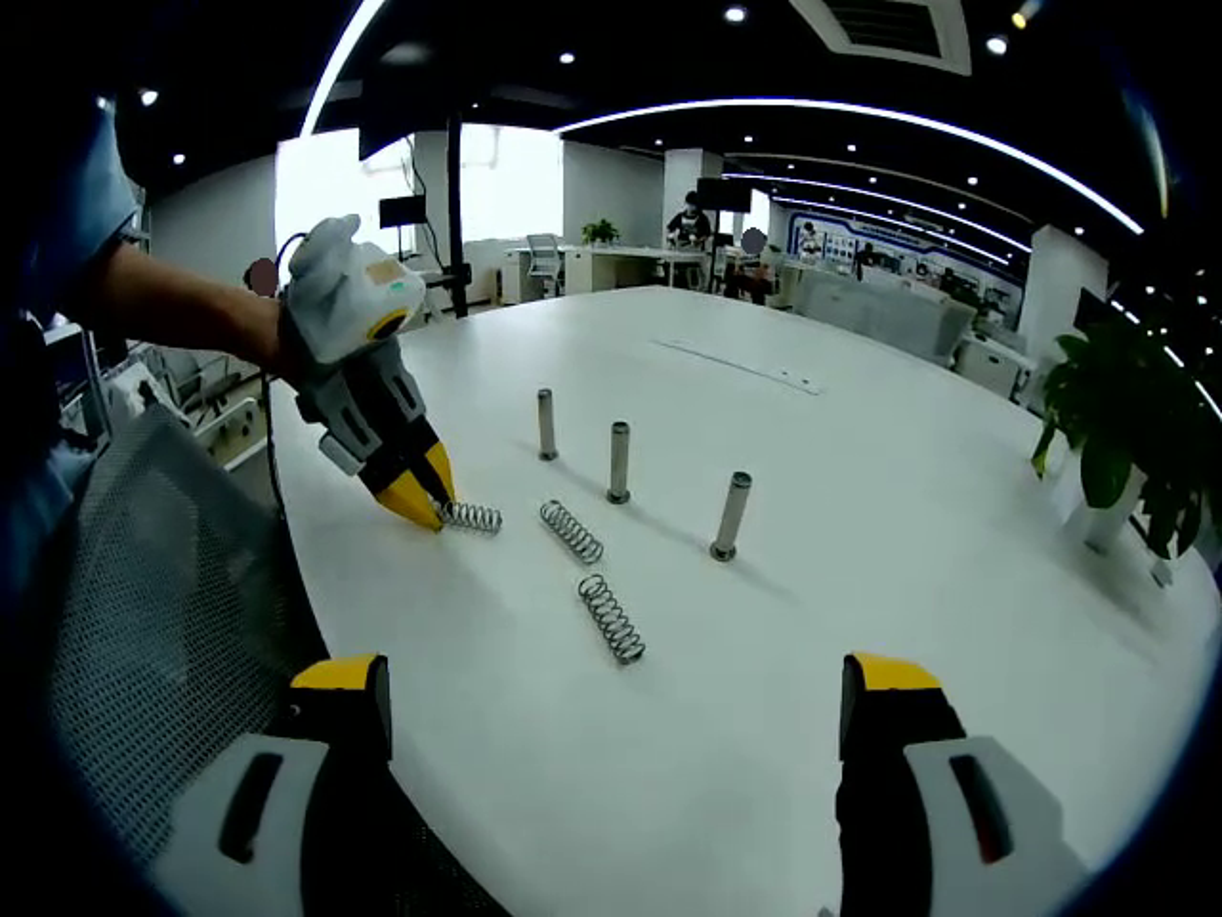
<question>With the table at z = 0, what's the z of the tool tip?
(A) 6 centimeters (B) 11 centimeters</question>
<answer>(A) 6 centimeters</answer>
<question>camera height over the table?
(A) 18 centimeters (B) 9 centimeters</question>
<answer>(A) 18 centimeters</answer>
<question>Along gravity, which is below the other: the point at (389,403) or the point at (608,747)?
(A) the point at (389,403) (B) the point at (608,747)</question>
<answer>(B) the point at (608,747)</answer>
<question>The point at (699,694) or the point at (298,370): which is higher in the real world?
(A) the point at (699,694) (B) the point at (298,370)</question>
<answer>(B) the point at (298,370)</answer>
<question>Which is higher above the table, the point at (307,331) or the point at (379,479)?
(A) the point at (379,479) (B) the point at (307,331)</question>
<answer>(B) the point at (307,331)</answer>
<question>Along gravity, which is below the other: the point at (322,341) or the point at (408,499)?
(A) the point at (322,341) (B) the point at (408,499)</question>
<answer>(B) the point at (408,499)</answer>
